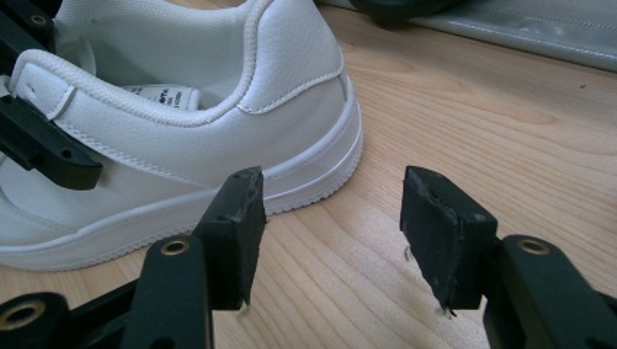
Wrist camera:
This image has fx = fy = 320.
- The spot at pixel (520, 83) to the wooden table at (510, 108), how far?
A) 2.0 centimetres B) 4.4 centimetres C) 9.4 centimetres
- A)
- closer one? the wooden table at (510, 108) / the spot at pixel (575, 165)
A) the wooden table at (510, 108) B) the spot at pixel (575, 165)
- B)
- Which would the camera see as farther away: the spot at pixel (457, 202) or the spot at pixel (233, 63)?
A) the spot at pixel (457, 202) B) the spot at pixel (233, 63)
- B)
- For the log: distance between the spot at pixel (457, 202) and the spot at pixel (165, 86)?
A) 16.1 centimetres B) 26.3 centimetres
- A)
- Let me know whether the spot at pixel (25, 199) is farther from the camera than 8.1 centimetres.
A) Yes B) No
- A)
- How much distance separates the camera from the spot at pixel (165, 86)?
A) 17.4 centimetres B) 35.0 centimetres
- A)
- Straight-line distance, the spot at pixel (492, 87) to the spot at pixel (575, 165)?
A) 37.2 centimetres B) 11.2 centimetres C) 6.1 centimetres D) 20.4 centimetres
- C)
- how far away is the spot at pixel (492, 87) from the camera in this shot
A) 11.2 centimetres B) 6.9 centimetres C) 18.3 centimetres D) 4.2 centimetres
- C)
